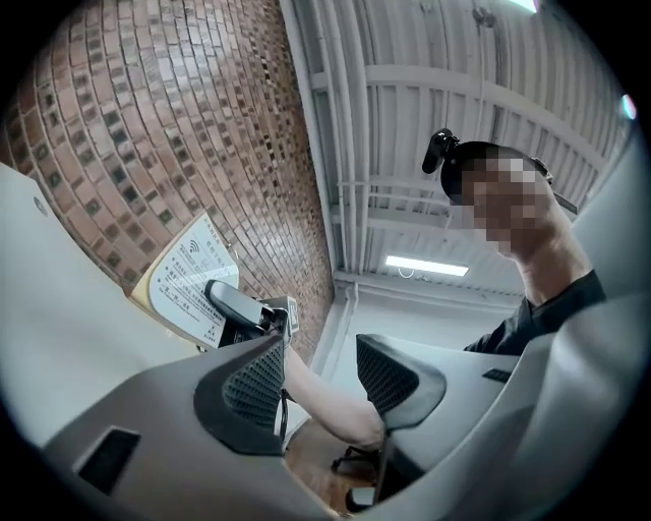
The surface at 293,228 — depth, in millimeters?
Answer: 1254 mm
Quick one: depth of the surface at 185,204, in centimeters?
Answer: 45.9 cm
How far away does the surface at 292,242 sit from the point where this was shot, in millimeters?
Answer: 1277 mm
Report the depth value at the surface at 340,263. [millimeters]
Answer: 2917 mm
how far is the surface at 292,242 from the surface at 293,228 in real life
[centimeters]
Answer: 12.0 cm
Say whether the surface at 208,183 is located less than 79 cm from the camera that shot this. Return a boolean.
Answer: true
